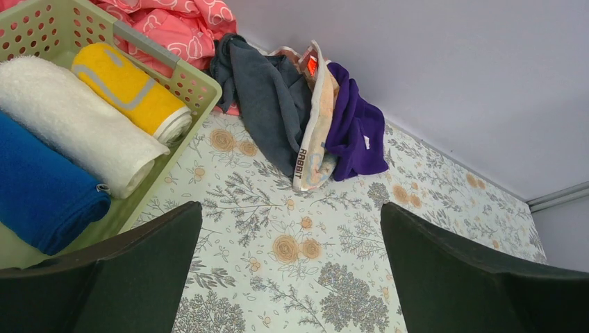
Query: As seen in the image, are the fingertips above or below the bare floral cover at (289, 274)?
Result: Above.
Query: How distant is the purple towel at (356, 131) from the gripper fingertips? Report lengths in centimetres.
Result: 37.0 centimetres.
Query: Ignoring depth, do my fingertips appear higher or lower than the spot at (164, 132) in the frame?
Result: Lower.
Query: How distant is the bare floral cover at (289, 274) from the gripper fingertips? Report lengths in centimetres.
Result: 27.3 centimetres.
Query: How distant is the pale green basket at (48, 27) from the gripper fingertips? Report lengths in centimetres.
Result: 36.9 centimetres.
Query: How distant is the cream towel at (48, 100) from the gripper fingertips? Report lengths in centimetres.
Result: 28.5 centimetres.
